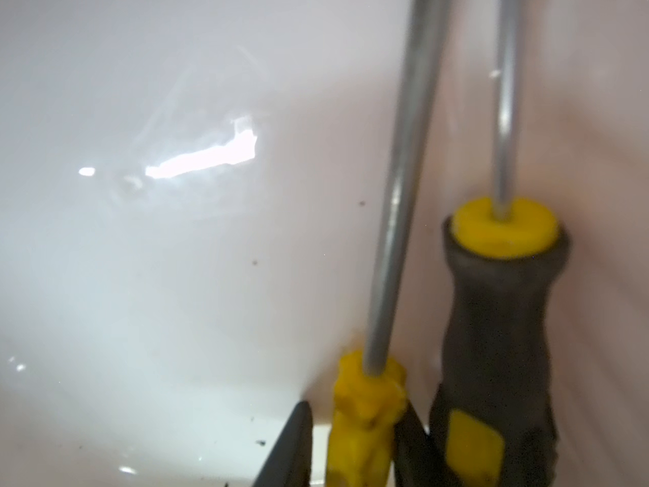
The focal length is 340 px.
What depth does the camera see the surface at (224, 434) at? Tell me briefly.
I'd estimate 4.3 in.
Give me the range from the camera to the yellow handle at (363, 426). Tell me briefly.
The yellow handle at (363, 426) sits about 3.2 in away.
Distance between the surface at (363, 193) and the yellow handle at (363, 426) please
Tell me briefly.
2.0 in or so.
What depth does the camera see the surface at (304, 161) at? Tell me briefly.
Maybe 2.5 in.
Let me know the depth of the surface at (485, 459). Tell me briefly.
Close to 2.7 in.
